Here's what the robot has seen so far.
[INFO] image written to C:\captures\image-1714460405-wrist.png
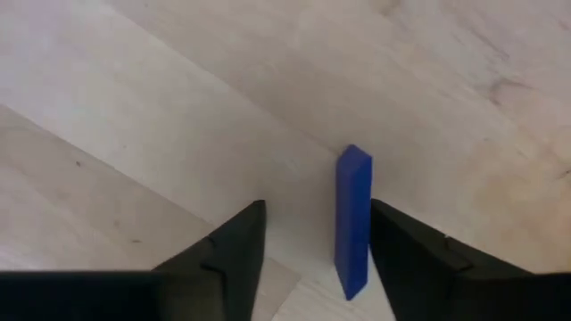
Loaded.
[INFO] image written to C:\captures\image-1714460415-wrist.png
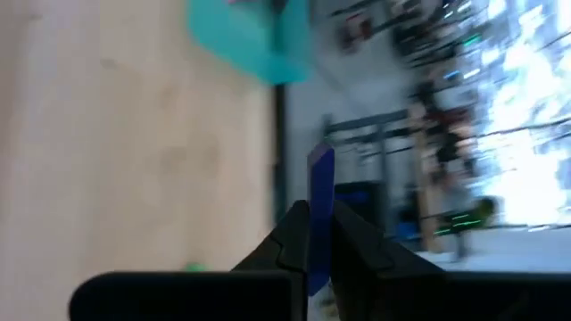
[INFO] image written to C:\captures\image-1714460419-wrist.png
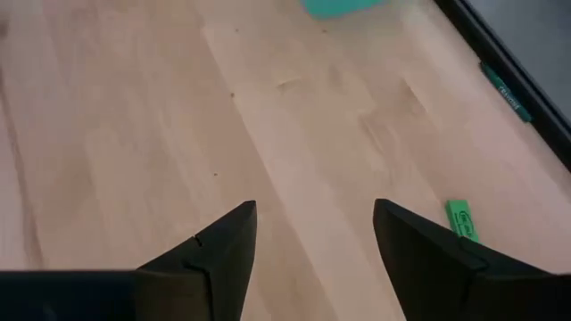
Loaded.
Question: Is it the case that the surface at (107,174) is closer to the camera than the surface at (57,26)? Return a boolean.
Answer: True

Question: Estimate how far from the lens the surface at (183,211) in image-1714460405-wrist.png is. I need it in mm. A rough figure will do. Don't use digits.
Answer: One hundred one millimetres

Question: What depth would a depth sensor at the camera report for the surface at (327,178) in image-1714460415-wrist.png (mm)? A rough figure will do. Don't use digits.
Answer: Ninety-four millimetres

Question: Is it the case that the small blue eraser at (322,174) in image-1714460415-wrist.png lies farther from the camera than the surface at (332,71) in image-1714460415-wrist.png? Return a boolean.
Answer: False

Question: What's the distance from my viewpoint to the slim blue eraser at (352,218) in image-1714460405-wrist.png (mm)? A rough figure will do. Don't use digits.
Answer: Ninety-one millimetres

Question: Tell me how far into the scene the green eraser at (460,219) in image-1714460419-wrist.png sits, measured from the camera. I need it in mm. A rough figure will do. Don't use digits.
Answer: Two hundred seventy millimetres

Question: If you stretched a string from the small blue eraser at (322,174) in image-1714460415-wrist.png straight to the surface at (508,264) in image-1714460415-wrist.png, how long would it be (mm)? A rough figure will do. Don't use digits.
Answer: Three thousand eighty-nine millimetres

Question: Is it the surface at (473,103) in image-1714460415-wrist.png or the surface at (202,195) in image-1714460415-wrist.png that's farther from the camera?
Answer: The surface at (473,103) in image-1714460415-wrist.png

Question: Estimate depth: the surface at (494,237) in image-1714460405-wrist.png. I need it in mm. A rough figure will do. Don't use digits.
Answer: One hundred thirteen millimetres

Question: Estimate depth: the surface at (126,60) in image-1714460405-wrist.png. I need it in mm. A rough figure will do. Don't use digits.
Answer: Eighty-nine millimetres

